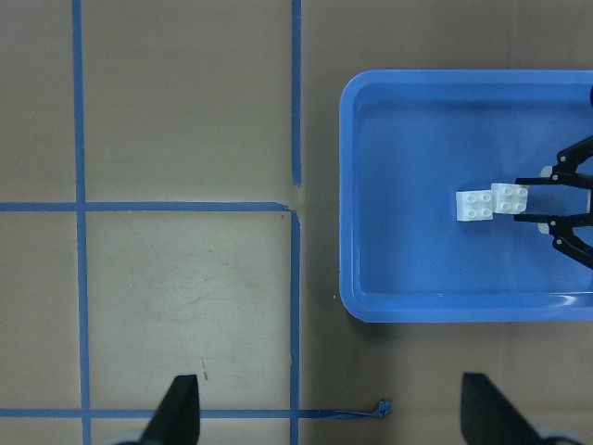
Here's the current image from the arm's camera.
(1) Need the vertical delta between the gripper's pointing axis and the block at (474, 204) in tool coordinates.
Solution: up: 44 millimeters
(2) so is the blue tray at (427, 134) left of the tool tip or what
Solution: no
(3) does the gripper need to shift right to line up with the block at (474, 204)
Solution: yes
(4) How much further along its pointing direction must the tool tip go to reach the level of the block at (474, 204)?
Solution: 310 millimeters
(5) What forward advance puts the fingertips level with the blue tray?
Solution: 334 millimeters
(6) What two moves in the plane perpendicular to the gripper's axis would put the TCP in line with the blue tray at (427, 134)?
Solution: right: 128 millimeters; up: 120 millimeters
